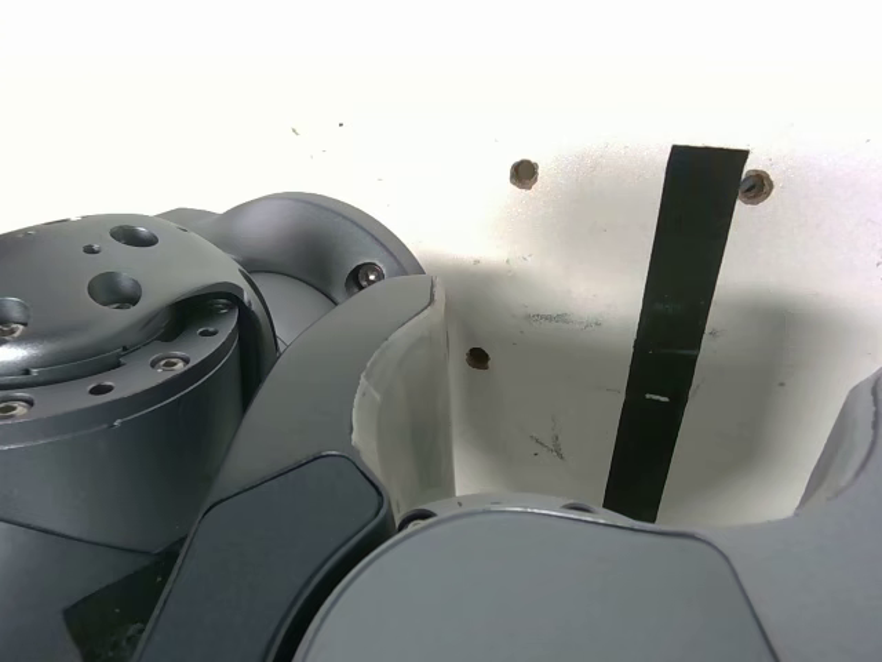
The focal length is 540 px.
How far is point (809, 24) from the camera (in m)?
0.130
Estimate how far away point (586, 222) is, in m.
0.165
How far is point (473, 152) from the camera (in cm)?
16.6
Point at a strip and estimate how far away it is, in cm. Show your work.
Position in the image: (675, 331)
Edge pixels: (638, 323), (702, 337)
Size in pixels = √((702 − 638)² + (337 − 323)²) = 66 px
True size ≈ 2.0 cm
Depth = focal length × true size ÷ size in pixels = 540 × 2.0 ÷ 66 = 16.4 cm
